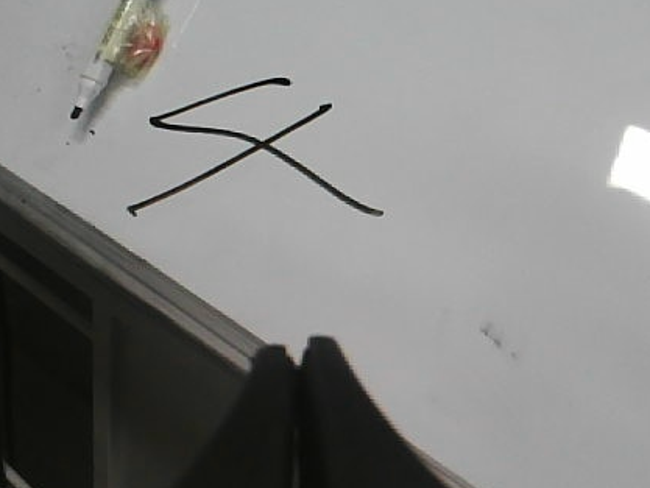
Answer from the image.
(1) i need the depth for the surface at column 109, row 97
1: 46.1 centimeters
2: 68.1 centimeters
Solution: 1
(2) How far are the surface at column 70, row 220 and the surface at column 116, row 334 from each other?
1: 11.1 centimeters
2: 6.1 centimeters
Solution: 1
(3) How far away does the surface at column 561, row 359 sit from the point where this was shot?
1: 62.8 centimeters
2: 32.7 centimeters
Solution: 2
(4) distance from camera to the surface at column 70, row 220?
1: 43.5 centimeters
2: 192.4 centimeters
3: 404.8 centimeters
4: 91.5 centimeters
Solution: 1
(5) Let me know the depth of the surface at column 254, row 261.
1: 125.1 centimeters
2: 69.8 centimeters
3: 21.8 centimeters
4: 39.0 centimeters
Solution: 4
